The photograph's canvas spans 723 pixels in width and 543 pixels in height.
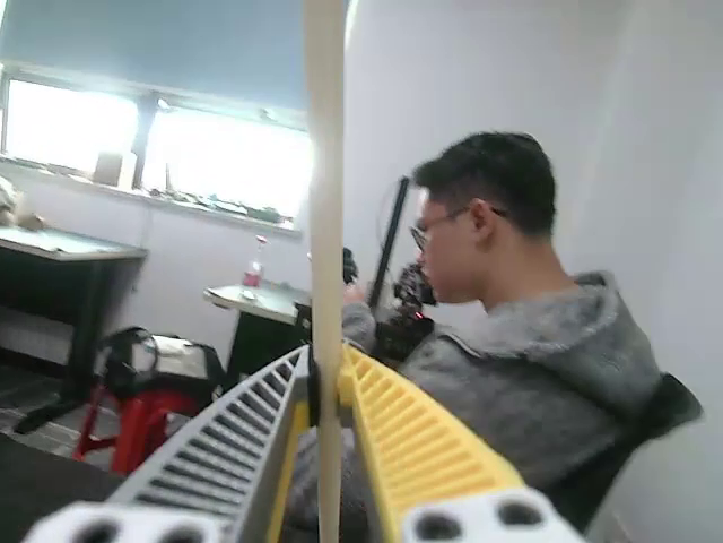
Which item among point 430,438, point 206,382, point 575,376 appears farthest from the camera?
point 206,382

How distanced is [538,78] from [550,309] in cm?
163.1

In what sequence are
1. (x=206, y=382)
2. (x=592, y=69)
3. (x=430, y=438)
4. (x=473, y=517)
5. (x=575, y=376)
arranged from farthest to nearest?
(x=592, y=69) → (x=206, y=382) → (x=575, y=376) → (x=430, y=438) → (x=473, y=517)

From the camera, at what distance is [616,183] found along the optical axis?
1823mm

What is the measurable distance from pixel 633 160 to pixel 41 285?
2254 mm

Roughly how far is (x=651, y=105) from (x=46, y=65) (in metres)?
2.379

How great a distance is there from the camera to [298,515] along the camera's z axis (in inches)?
18.57

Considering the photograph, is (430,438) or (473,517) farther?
(430,438)

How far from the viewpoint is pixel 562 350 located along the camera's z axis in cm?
47.4

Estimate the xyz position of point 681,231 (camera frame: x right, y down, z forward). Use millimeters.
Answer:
(981, -100, 1522)

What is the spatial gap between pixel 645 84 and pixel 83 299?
87.25 inches

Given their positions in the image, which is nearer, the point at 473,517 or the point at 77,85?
the point at 473,517

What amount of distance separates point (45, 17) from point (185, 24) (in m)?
0.631

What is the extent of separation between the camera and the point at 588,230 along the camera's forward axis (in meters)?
1.913

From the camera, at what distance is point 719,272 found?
1.334 metres

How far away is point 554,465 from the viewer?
485 millimetres

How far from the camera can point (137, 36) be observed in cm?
213.8

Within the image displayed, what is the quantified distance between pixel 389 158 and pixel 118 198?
1138 mm

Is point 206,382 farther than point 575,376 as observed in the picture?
Yes

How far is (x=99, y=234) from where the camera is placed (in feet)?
7.104

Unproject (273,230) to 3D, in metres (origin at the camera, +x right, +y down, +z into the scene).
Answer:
(-0.309, -0.143, 2.108)

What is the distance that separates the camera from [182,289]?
2.144 metres

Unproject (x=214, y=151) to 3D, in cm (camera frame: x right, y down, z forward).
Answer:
(-56.9, -48.0, 216.7)
